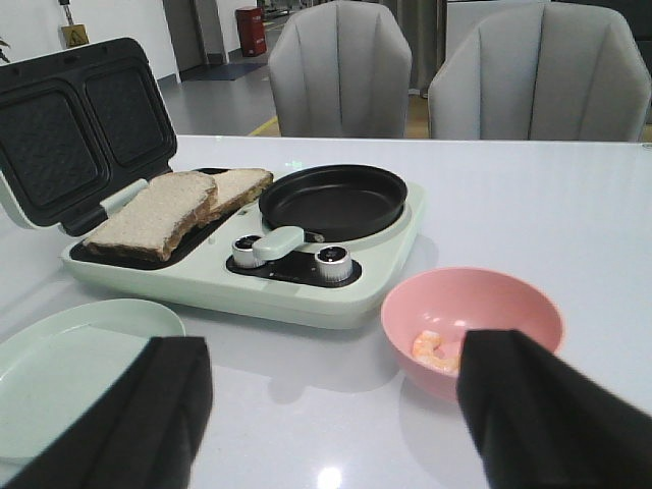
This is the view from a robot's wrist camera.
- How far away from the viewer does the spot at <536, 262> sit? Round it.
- 54cm
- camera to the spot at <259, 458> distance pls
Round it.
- 36cm
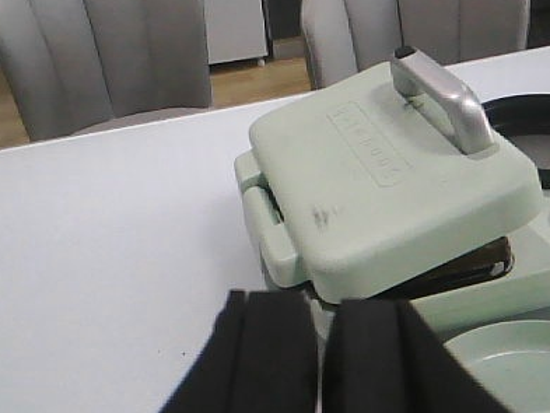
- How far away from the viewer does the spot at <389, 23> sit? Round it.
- 144cm
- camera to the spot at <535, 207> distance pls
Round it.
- 43cm
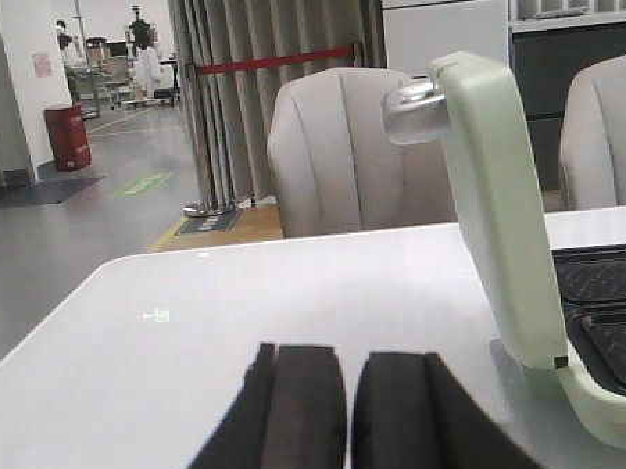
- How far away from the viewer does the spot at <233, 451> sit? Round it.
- 8cm
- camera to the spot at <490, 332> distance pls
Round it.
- 59cm
